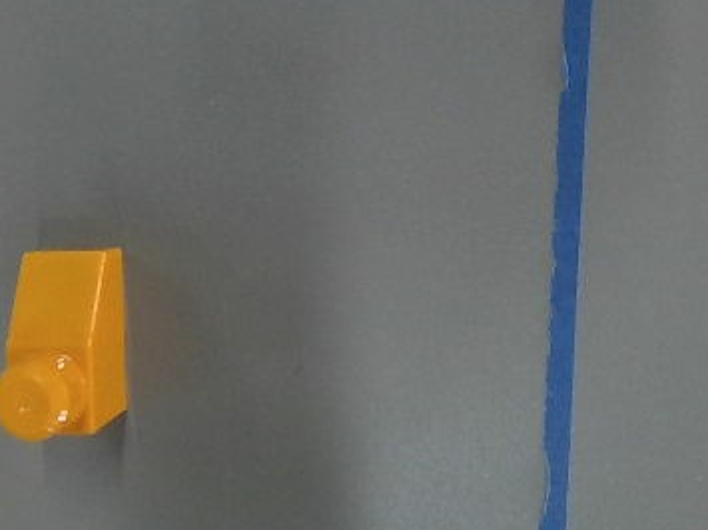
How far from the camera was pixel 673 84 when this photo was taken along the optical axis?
1.086 feet

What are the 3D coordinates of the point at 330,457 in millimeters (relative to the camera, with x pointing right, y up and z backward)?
(-9, -73, -352)

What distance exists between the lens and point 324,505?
1.160ft

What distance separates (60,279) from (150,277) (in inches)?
1.37

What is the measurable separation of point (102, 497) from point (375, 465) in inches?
4.22

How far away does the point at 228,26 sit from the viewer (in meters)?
0.338

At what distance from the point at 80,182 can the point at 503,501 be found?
200 millimetres

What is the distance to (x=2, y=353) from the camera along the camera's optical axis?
355mm

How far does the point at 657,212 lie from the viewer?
336 millimetres

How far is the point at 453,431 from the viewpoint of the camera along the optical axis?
1.141 feet

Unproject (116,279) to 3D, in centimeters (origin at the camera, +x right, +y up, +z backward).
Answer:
(-8.8, -0.6, -34.2)

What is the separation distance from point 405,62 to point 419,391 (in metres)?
0.122

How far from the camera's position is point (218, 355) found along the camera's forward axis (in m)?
0.350

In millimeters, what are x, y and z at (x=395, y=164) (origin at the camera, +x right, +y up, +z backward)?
(15, 37, -339)

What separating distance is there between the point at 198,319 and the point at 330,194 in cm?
6.9

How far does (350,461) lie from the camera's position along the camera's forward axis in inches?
13.83

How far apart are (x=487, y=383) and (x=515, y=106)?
0.103 m

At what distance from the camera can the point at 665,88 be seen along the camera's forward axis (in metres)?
0.331
